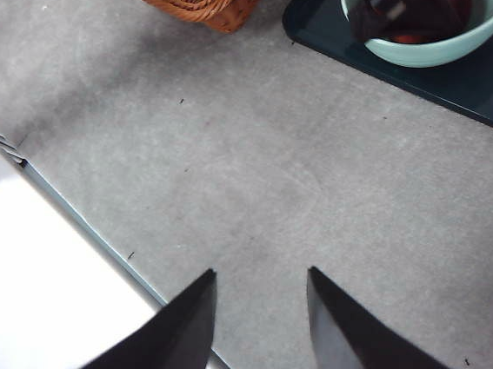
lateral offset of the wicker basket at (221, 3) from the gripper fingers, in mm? 33 millimetres left.
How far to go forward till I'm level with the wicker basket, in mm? Approximately 262 millimetres.
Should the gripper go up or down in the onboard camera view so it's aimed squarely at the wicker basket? Up.
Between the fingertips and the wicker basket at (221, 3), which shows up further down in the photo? The fingertips.
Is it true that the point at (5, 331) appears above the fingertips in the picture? No.
